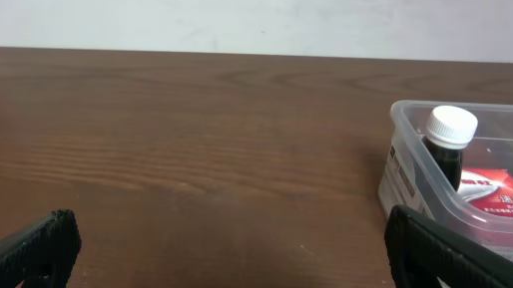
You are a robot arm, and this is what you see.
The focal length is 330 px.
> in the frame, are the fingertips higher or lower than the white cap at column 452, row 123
lower
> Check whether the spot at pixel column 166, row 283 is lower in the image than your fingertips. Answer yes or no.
yes
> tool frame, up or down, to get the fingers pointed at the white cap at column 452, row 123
down
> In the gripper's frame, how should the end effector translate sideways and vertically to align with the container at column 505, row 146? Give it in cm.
25.9 right, 8.9 down
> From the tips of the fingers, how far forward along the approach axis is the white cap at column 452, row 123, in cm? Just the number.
13.0
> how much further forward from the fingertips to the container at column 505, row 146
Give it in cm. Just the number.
18.0
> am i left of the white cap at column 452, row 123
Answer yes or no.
yes
